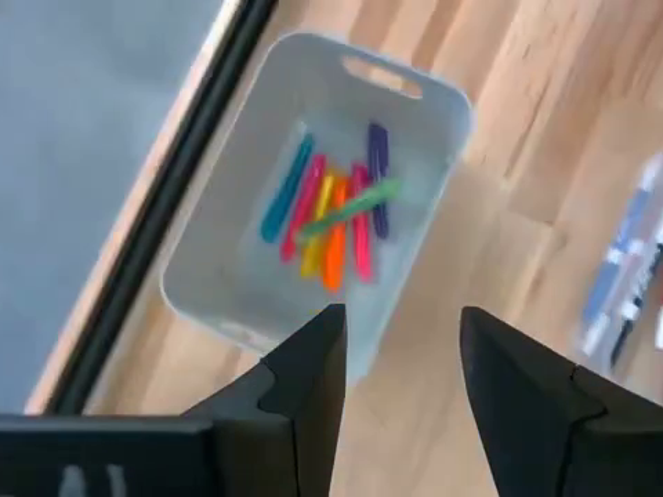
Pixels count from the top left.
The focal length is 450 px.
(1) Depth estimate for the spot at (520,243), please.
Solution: 315 mm
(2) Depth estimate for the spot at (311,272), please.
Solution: 331 mm
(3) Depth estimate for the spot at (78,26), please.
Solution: 1259 mm
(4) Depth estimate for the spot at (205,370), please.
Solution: 339 mm
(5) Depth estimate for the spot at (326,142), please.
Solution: 341 mm
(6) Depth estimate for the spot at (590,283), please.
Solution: 303 mm
